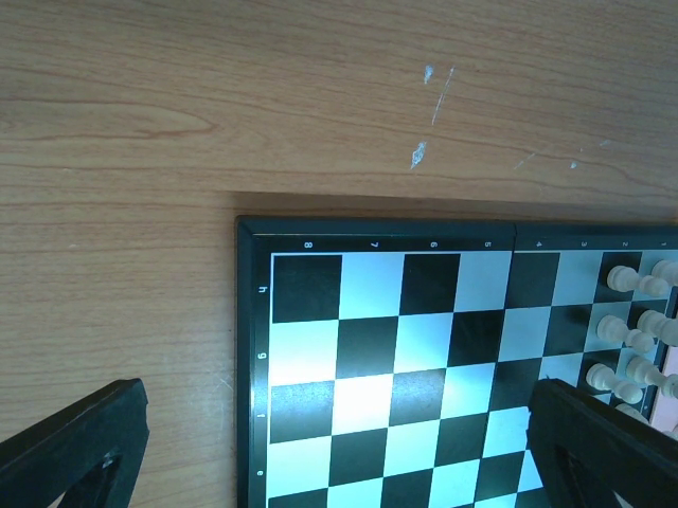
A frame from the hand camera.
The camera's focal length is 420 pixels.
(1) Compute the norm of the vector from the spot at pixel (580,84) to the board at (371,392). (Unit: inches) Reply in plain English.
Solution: Estimated: 8.0 inches.
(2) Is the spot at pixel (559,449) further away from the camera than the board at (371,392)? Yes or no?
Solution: No.
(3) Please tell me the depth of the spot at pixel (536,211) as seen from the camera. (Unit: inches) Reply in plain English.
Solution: I'd estimate 9.4 inches.
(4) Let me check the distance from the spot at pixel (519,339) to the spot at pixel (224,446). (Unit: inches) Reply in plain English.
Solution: Approximately 6.8 inches.
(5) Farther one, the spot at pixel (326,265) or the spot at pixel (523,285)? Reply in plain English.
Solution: the spot at pixel (523,285)
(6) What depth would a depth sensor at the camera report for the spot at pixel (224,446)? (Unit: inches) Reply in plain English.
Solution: Looks like 8.4 inches.
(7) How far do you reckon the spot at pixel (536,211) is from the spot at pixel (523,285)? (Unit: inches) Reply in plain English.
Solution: Best guess: 1.8 inches.
